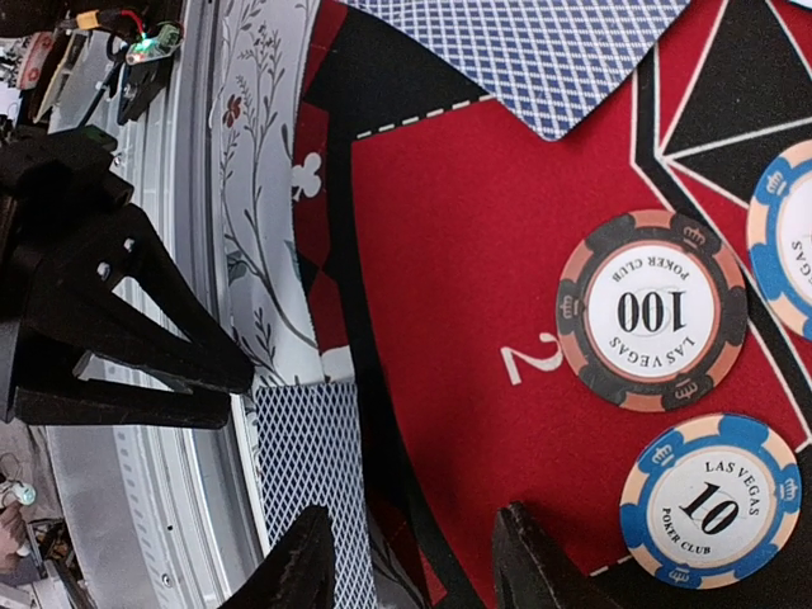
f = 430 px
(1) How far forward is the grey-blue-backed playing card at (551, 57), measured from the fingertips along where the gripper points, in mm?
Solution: 36
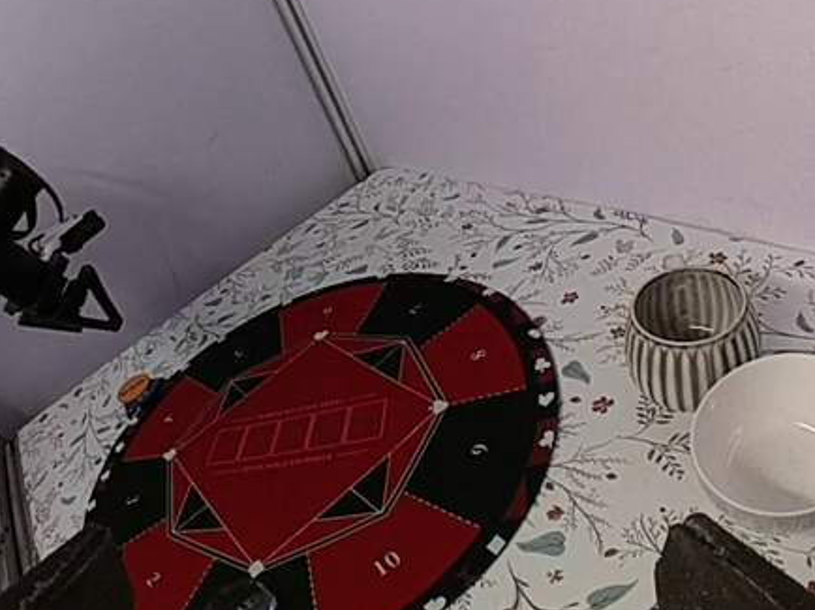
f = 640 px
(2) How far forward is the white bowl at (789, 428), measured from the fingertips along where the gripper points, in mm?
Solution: 188
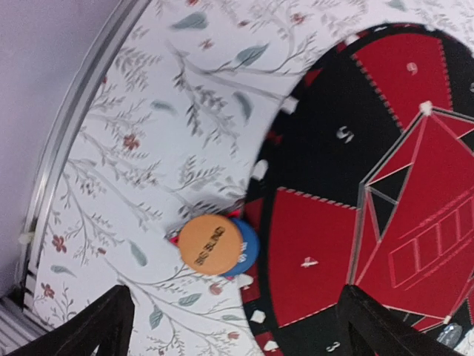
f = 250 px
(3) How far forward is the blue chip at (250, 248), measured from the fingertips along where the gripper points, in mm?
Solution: 85
